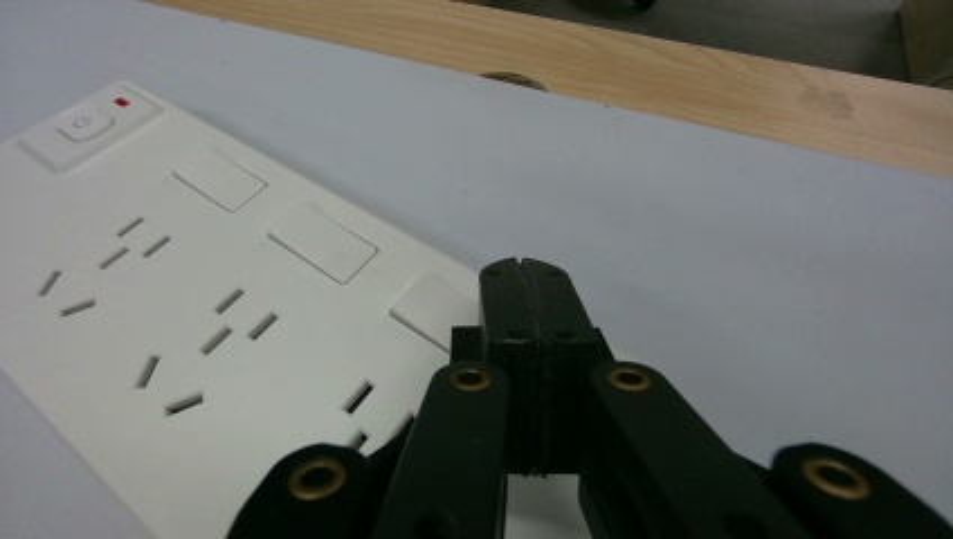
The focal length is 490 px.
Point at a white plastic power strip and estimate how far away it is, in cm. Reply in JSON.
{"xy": [167, 326], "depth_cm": 11.7}
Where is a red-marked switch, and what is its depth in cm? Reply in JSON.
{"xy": [84, 122], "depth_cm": 16.1}
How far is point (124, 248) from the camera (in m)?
0.13
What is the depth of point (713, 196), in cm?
17.1
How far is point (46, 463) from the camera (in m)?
0.12
